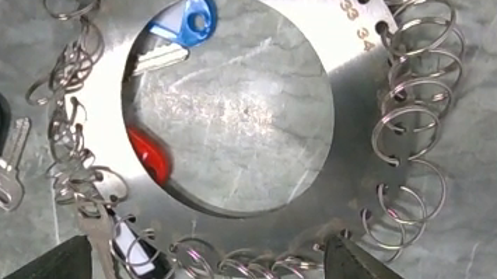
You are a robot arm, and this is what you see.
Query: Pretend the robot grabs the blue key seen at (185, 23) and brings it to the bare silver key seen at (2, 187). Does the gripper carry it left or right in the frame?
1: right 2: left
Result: 2
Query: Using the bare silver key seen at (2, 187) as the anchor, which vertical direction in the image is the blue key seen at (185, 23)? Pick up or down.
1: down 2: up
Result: 2
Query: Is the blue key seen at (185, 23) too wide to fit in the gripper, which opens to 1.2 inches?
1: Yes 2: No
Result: 2
